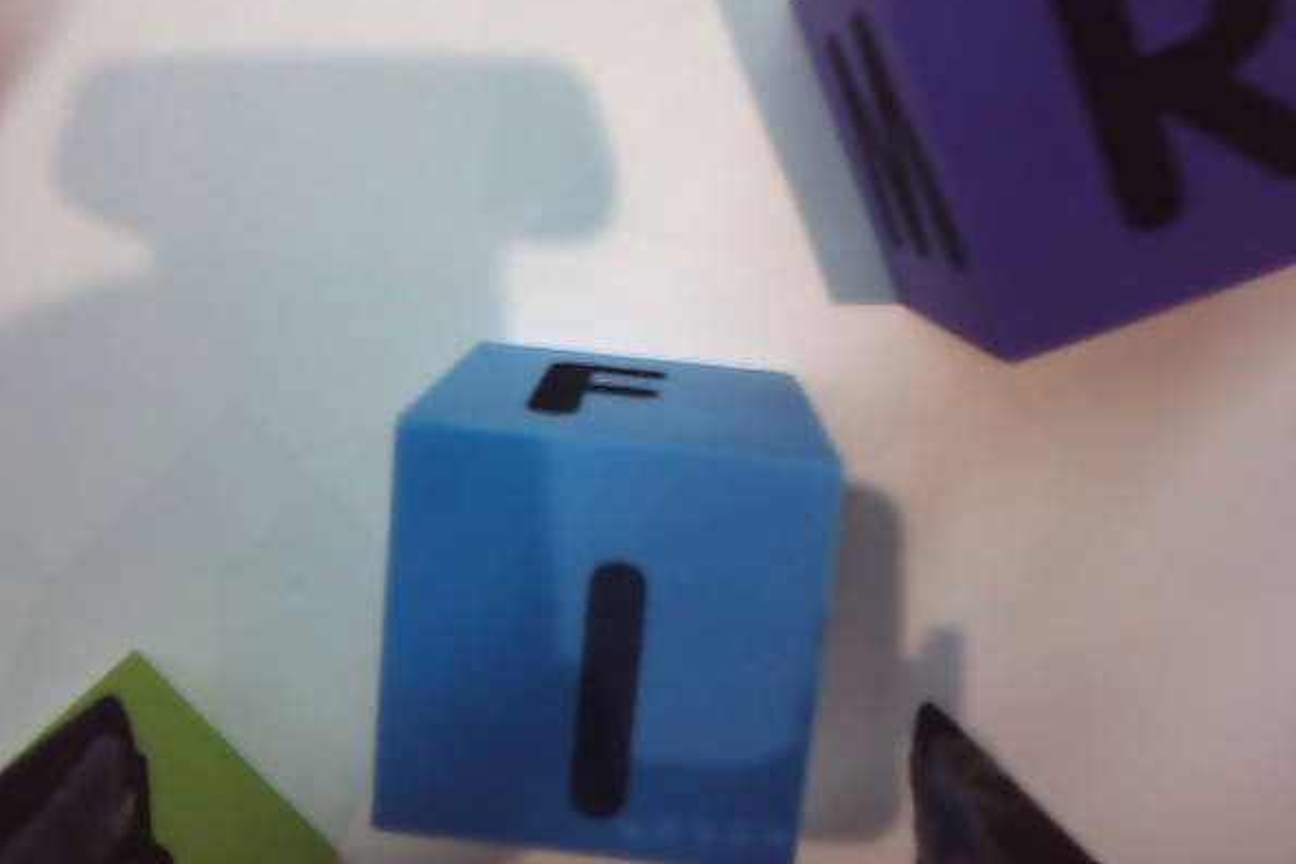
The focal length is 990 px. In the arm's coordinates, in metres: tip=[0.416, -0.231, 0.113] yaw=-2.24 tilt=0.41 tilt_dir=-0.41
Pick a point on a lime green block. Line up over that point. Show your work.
Lime green block: at (216, 814)
Going straight down, the gripper lands at: (548, 659)
Error right in the image ≈ -0.060 m
Error up in the image ≈ -0.047 m
Image right, in the arm's axes = (cos(yaw), sin(yaw)) = (cos(-2.24), sin(-2.24)) = (-0.620, -0.784)
Image up, in the arm's axes = (-sin(yaw), cos(yaw)) = (0.784, -0.620)
Move = error right · image right + error up · image up = -0.060 · (-0.620, -0.784) + (-0.047) · (0.784, -0.620) = (0.000, 0.076) m
Target = tip + move = (0.416, -0.231) + (0.000, 0.076) = (0.416, -0.155) m
Distance to move = √(0.000² + 0.076²) = 0.076 m
Lined up already (within 0.02 m)? 0.076 ≥ 0.02, so no
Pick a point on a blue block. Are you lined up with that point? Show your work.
Blue block: at (617, 533)
Going straight down, the gripper lands at: (548, 659)
Error right in the image ≈ 0.007 m
Error up in the image ≈ 0.015 m
Image right, in the arm's axes = (cos(yaw), sin(yaw)) = (cos(-2.24), sin(-2.24)) = (-0.620, -0.784)
Image up, in the arm's axes = (-sin(yaw), cos(yaw)) = (0.784, -0.620)
Move = error right · image right + error up · image up = 0.007 · (-0.620, -0.784) + 0.015 · (0.784, -0.620) = (0.007, -0.015) m
Target = tip + move = (0.416, -0.231) + (0.007, -0.015) = (0.423, -0.246) m
Distance to move = √(0.007² + (-0.015)²) = 0.017 m
Lined up (within 0.02 m)? 0.017 < 0.02, so yes
